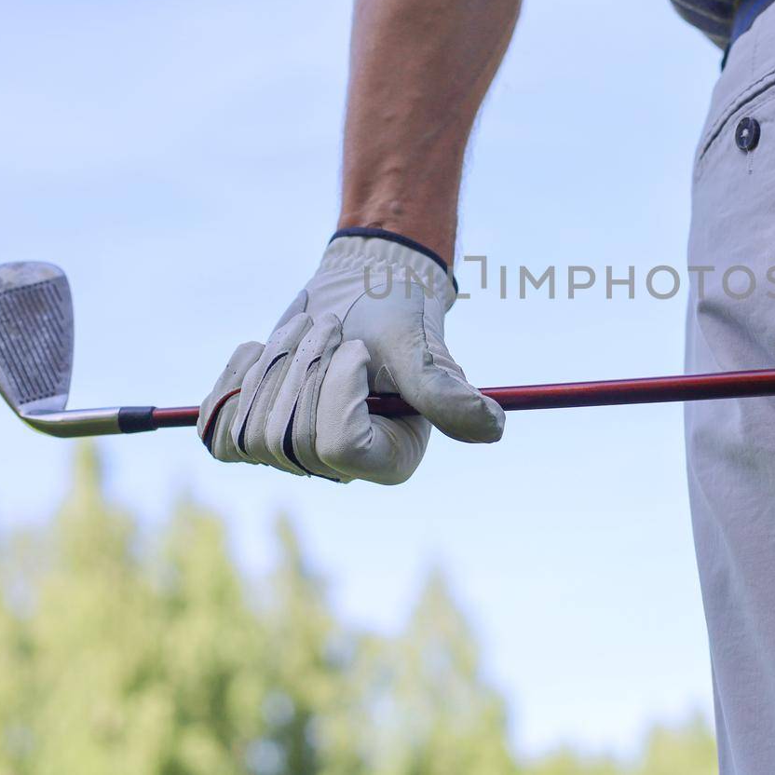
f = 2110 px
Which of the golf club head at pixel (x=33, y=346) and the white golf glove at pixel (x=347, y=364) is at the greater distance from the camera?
The golf club head.
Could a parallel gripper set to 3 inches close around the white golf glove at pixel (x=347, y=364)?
No.
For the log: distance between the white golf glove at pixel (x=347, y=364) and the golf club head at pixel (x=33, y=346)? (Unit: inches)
11.7 inches.
